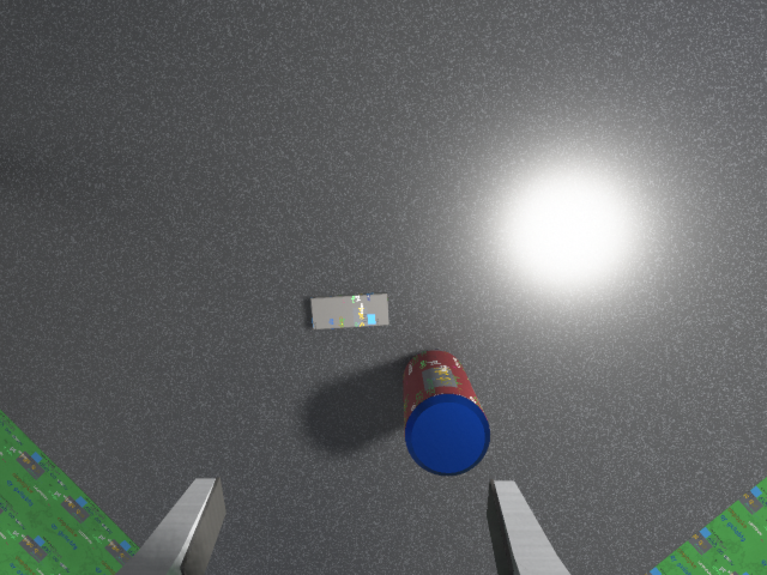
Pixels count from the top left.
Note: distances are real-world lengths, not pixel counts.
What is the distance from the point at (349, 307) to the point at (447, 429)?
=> 0.151 metres.
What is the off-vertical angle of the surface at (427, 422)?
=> 90°.
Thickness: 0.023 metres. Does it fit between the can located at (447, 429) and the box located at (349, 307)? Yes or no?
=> Yes.
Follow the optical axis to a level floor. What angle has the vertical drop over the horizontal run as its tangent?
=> 84°.
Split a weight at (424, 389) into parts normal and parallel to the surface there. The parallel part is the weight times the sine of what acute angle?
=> 90°.
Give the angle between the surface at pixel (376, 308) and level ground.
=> 0°.
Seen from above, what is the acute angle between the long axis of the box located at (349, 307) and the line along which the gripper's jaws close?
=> 4°.
